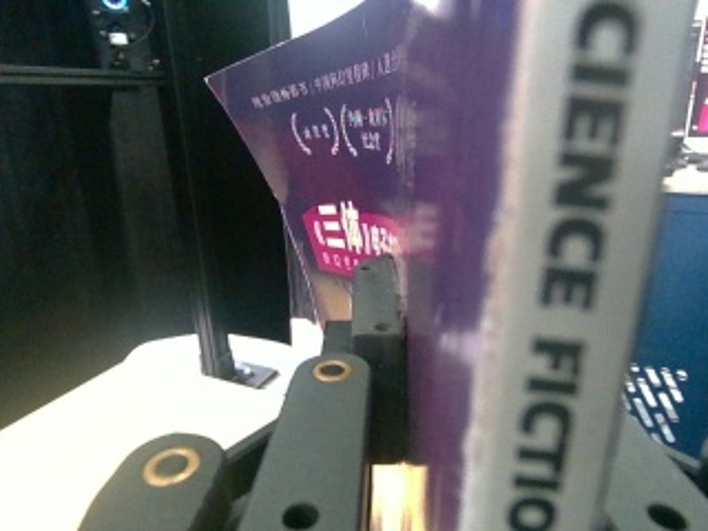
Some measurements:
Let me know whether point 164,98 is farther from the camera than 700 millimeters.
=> Yes
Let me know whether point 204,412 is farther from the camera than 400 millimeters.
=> Yes
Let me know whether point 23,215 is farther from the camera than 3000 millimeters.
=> No
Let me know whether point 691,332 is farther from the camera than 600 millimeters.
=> No
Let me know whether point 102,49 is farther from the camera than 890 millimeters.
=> Yes
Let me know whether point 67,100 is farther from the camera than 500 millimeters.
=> Yes
